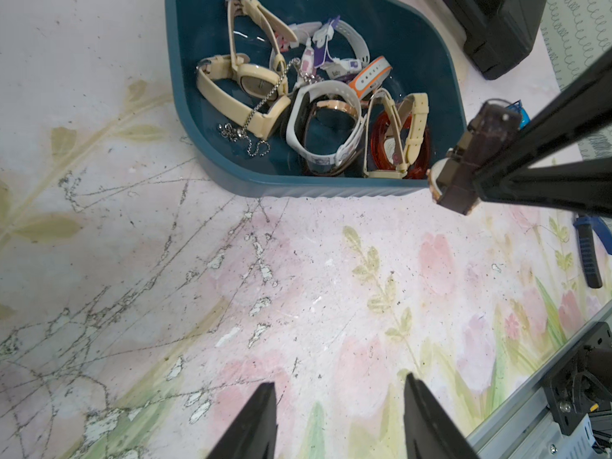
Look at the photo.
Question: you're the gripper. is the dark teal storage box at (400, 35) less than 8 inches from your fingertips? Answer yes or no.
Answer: no

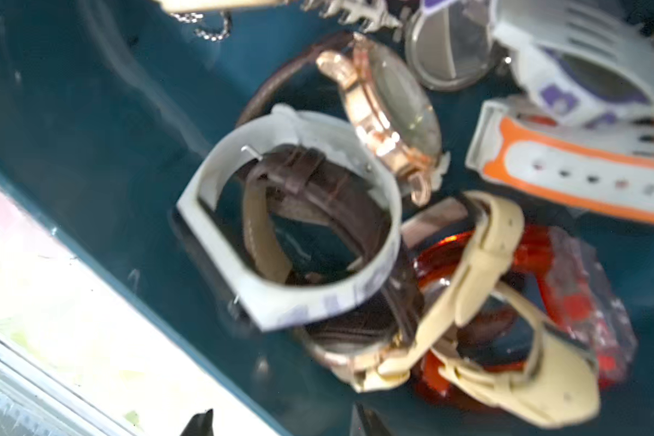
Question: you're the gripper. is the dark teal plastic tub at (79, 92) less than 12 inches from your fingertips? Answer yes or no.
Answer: yes

